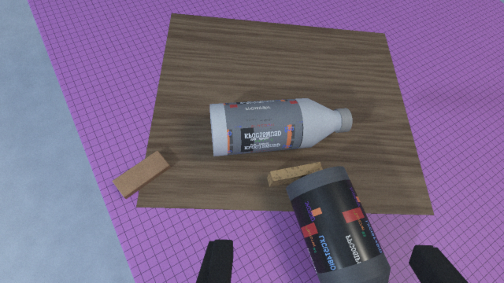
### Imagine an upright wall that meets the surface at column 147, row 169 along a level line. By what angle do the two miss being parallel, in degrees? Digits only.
90

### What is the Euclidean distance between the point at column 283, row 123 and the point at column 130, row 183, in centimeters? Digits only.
18.2

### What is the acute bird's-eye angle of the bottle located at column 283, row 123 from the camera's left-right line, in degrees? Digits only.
8

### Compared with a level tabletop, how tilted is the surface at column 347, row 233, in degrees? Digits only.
9

